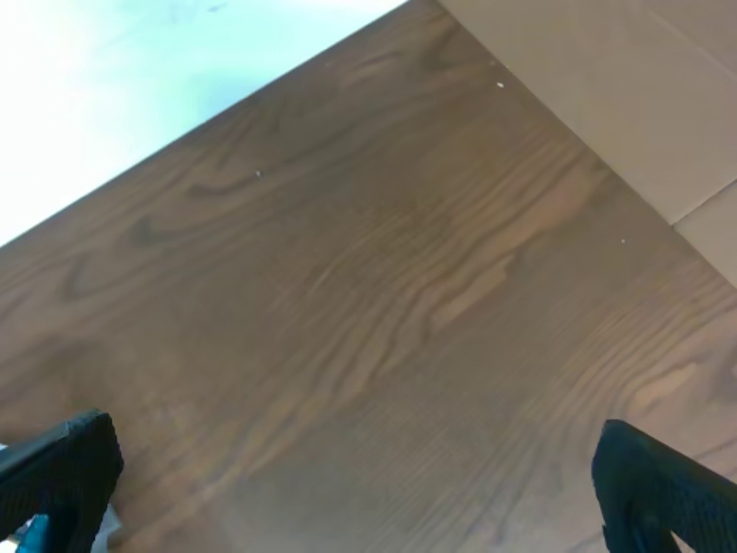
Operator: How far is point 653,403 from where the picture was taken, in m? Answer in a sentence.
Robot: From the viewpoint of this photo, point 653,403 is 0.484 m away.
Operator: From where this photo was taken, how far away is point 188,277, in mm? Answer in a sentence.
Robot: In this image, the depth of point 188,277 is roughly 517 mm.
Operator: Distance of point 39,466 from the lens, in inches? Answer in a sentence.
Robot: The distance between the lens and point 39,466 is 2.9 in.
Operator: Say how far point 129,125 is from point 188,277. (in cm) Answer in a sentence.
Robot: distance from point 129,125 to point 188,277 is roughly 19.1 cm
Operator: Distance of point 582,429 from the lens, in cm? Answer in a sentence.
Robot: The estimated depth of point 582,429 from the camera is 47.6 cm.
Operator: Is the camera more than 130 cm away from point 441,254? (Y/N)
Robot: N
